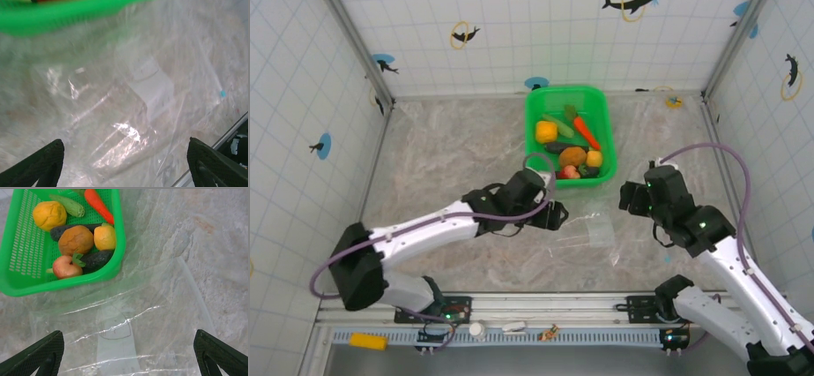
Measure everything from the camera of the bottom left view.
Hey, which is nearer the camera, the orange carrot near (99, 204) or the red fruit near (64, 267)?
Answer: Between the red fruit near (64, 267) and the orange carrot near (99, 204), the nearer to the camera turns out to be the red fruit.
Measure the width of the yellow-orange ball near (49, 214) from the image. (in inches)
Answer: In reality, the yellow-orange ball near (49, 214) is 3.2 in wide.
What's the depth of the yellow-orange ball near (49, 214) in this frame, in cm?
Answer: The yellow-orange ball near (49, 214) lies at roughly 36.1 cm from the camera.
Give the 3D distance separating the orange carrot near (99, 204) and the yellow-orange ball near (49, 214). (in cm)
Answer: Measured in 3D, the distance from the orange carrot near (99, 204) to the yellow-orange ball near (49, 214) is 12.3 cm.
